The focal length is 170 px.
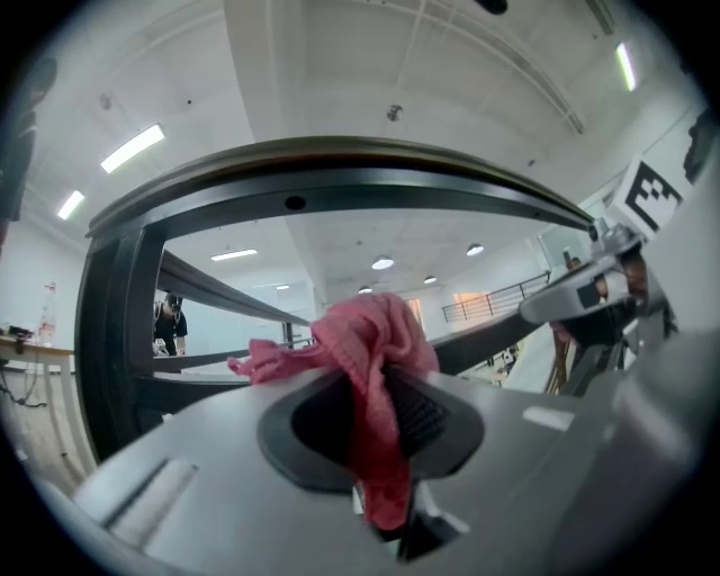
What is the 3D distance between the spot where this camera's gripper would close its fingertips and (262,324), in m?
4.703

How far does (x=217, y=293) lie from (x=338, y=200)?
478mm

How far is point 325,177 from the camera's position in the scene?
0.454 feet

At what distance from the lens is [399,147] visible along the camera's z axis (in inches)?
5.93

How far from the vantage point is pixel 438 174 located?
0.163 meters

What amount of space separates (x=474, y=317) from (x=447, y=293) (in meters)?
1.694

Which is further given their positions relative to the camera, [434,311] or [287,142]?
[434,311]

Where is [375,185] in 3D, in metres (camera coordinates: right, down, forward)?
(0.013, -0.092, 0.151)

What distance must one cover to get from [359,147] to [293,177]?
0.231 ft

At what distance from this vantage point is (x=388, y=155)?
146 mm

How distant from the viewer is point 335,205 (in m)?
0.166

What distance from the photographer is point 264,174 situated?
0.410ft

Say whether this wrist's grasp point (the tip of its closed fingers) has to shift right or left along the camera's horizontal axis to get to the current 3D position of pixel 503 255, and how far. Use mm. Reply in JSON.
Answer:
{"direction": "right", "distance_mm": 4669}

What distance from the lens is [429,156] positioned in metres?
0.156

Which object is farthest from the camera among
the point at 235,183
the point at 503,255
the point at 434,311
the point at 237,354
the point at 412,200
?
the point at 434,311

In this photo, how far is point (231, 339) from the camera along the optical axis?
3522 mm

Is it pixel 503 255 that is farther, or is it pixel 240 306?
pixel 503 255

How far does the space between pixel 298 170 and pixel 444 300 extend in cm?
802.9

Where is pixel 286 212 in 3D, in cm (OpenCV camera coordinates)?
(-7.6, -6.9, 15.6)

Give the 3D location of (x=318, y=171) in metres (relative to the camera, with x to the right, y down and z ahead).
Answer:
(-0.039, -0.099, 0.136)

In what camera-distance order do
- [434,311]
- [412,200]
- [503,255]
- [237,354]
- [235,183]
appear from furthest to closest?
[434,311] → [503,255] → [237,354] → [412,200] → [235,183]

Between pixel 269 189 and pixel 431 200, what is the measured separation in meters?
0.171

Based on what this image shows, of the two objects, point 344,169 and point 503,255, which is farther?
point 503,255

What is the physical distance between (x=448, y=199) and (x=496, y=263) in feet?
21.330

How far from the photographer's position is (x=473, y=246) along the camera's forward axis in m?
4.282

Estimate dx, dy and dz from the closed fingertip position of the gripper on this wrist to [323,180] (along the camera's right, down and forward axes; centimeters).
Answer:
(-4.3, -14.3, 2.9)

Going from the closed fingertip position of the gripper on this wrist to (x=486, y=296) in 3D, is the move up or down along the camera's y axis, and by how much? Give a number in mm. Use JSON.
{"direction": "down", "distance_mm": 513}
